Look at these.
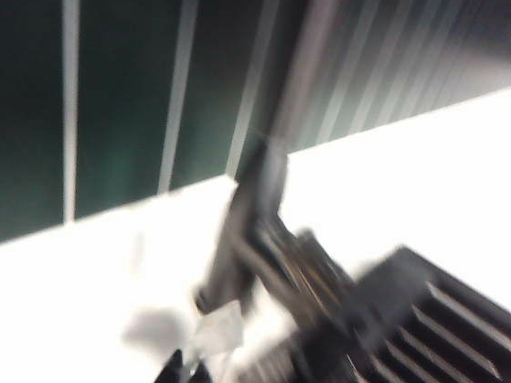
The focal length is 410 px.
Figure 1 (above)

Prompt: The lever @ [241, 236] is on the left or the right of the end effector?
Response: Right

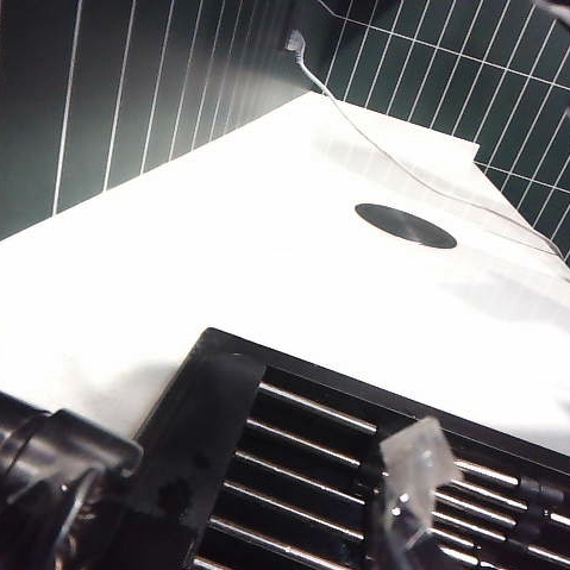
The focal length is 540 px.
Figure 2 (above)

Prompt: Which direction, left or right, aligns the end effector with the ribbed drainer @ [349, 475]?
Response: Right

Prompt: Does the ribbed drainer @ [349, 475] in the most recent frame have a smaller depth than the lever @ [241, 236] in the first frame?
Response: No

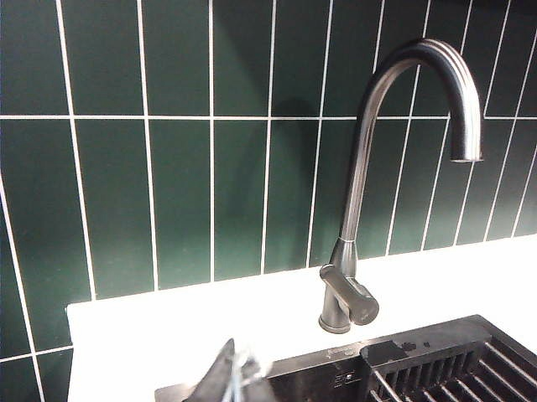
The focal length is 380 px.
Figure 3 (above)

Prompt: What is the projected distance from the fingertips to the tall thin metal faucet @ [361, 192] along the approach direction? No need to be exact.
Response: 373 millimetres

